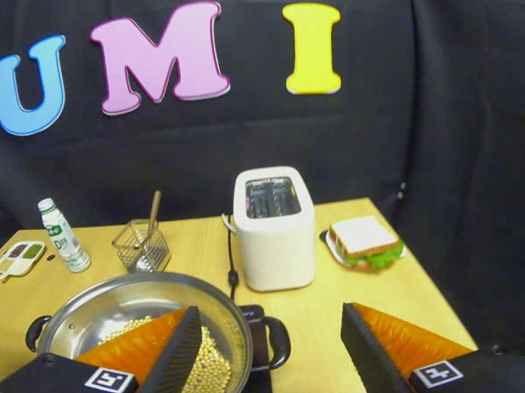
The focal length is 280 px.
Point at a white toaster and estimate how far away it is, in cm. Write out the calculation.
Location: (273, 228)
Edge pixels: (232, 231), (315, 227)
Span in the image = sqrt((315 - 232)^2 + (231 - 227)^2) = 83 px
Real span ≈ 12.5 cm
Distance from the camera = focal length * real span / span in the image = 280 * 12.5 / 83 = 42.2 cm
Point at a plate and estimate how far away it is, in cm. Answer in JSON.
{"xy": [335, 254], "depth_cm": 52.4}
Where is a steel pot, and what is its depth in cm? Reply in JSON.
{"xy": [116, 303], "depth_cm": 34.0}
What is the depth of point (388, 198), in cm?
99.9
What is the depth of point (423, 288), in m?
0.408
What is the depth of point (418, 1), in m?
0.643
